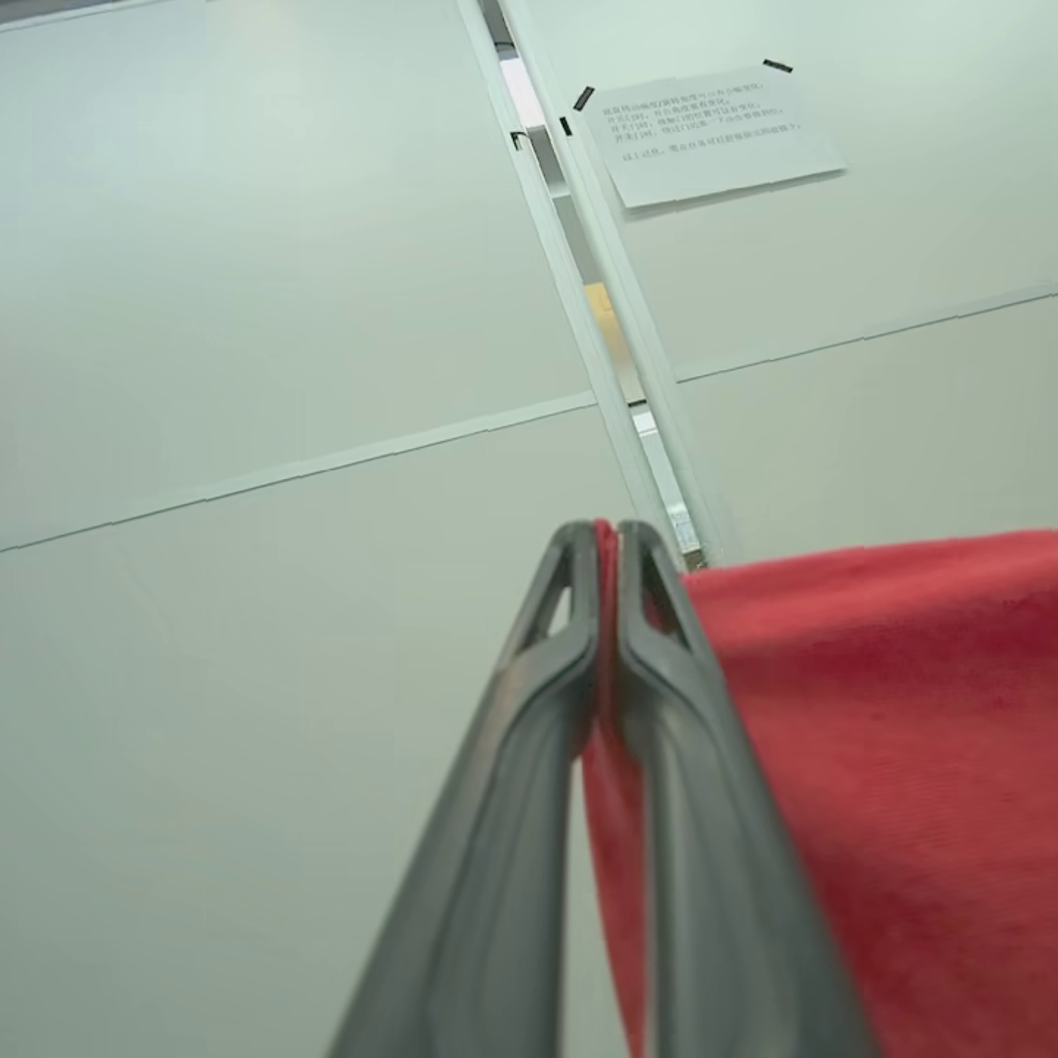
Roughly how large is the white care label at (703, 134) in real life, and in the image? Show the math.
True size ~ 29.4 cm
Edges: (601, 152), (803, 117)
Size in pixels = sqrt((803 - 601)**2 + (152 - 117)**2) = 205 px
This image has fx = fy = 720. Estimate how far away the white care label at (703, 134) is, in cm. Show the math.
Distance = focal length * true size / size in pixels = 720 * 29.4 / 205 = 103.3 cm
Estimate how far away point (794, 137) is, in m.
0.99
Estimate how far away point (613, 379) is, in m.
0.82
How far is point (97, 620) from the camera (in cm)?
69.1
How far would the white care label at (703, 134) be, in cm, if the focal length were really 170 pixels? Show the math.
Distance = focal length * true size / size in pixels = 170 * 29.4 / 205 = 24.4 cm
